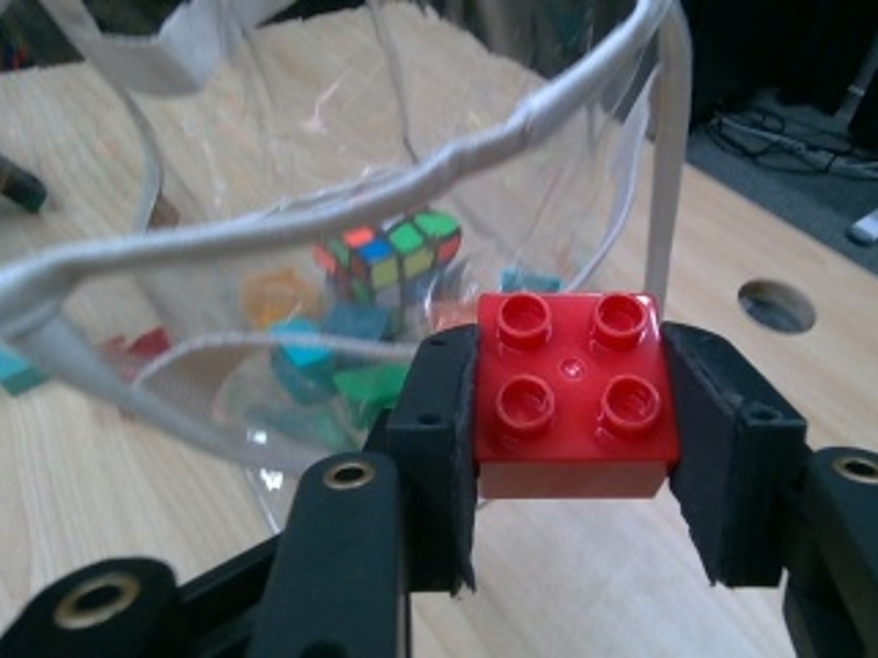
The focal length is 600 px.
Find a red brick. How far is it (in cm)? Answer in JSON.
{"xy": [572, 393], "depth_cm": 9.6}
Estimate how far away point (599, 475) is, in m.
0.09
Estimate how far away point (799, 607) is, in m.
0.07
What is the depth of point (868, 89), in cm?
174.8
